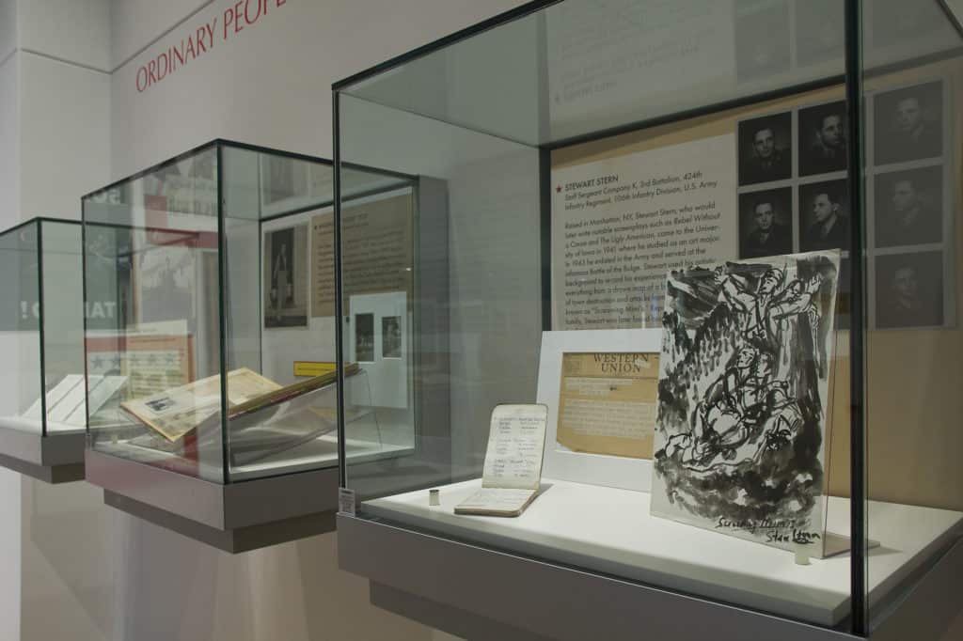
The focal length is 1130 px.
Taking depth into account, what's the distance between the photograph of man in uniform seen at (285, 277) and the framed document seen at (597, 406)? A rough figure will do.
0.8 m

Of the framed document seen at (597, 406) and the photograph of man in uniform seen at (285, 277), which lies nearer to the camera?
The framed document

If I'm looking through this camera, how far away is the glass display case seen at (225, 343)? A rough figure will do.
2.1 m

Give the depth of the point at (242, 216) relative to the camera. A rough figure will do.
2.1 m

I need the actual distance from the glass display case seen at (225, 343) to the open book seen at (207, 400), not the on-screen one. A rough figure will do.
0.1 m

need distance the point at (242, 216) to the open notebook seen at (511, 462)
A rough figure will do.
0.7 m

